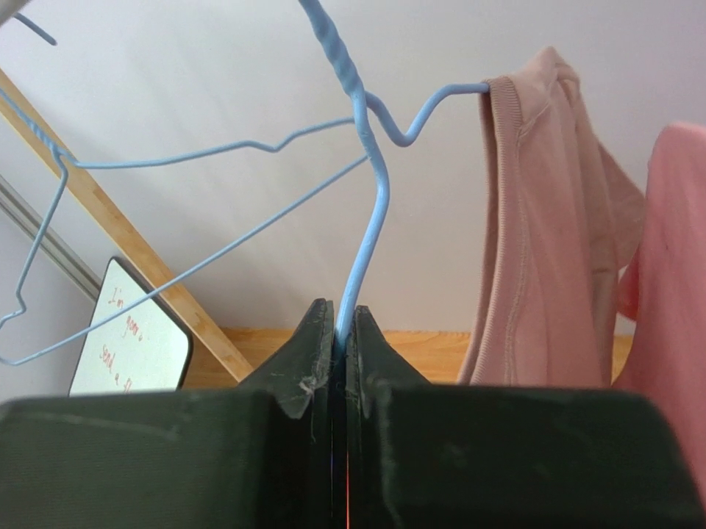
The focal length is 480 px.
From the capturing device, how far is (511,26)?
0.388m

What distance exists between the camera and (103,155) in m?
0.686

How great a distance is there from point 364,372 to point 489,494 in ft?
0.199

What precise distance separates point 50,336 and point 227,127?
63.8cm

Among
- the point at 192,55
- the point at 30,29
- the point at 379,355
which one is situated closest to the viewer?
the point at 379,355

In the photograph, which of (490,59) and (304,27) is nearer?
(490,59)

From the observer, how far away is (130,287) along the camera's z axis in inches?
30.90

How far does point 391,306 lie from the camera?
0.704m

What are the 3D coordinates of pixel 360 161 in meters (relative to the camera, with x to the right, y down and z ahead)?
(0.009, -0.115, 0.529)

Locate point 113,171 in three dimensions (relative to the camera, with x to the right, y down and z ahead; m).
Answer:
(-0.361, -0.140, 0.705)

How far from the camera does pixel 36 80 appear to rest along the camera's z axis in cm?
62.5

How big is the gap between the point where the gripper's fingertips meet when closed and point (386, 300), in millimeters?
553

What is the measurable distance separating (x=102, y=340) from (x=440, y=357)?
585 mm

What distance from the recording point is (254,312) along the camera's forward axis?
2.787ft

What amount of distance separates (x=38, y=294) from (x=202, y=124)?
57.6 centimetres

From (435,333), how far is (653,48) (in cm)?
44.6

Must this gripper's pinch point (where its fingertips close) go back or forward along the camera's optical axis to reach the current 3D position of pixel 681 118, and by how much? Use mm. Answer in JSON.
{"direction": "forward", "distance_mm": 244}

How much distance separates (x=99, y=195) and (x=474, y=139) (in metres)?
0.368

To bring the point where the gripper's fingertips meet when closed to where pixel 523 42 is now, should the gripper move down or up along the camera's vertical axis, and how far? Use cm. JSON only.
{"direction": "up", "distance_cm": 20.2}

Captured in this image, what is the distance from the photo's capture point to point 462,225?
55.2 centimetres

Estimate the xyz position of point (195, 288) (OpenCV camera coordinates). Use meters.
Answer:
(-0.289, 0.044, 0.863)

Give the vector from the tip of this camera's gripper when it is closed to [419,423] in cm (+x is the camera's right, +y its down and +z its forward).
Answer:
(0.8, -0.5, -11.6)

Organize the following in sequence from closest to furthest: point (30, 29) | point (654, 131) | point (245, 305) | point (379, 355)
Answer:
1. point (379, 355)
2. point (654, 131)
3. point (30, 29)
4. point (245, 305)

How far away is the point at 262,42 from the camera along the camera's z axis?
1.563ft

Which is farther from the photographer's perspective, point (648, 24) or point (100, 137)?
point (100, 137)

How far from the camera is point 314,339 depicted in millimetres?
112

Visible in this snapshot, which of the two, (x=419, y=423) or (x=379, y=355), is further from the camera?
(x=379, y=355)
